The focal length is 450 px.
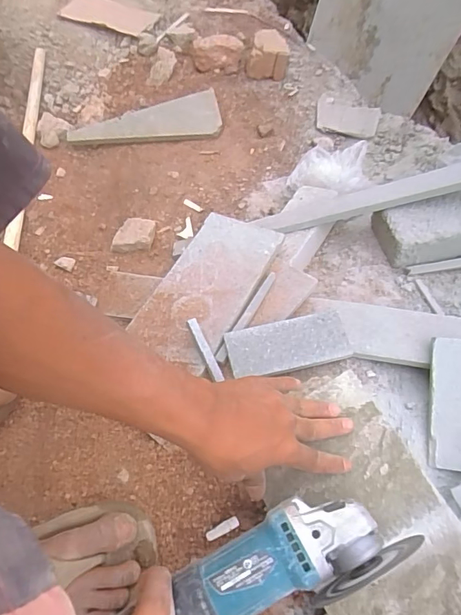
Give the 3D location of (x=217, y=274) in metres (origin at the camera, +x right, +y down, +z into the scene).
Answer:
(-0.018, -0.047, 0.634)

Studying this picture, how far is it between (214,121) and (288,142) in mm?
157

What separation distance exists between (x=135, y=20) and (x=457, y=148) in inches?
30.69

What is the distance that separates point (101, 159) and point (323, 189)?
0.419m

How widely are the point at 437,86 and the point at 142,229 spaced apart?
4.140 feet

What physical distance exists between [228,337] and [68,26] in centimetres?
91.3

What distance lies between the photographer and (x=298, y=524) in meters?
0.368

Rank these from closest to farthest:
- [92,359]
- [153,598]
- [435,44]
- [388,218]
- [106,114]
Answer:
[92,359] < [153,598] < [388,218] < [106,114] < [435,44]

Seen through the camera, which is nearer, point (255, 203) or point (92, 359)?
point (92, 359)

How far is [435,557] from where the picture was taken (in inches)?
16.54

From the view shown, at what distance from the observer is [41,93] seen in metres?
0.929

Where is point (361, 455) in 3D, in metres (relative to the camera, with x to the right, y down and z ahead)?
(0.133, 0.149, 0.454)

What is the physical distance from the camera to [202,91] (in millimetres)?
942

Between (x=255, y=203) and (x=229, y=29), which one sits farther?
(x=229, y=29)

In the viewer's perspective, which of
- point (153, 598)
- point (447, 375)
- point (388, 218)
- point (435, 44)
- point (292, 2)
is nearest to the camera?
point (153, 598)

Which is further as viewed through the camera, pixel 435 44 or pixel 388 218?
pixel 435 44

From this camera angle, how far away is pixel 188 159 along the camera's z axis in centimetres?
85.8

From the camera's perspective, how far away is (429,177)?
654 millimetres

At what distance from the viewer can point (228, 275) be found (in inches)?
24.81

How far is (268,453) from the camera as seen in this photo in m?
0.387

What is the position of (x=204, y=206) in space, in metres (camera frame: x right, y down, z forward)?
(-0.046, -0.180, 0.798)

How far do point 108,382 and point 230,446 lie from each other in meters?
0.121

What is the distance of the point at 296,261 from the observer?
672 millimetres
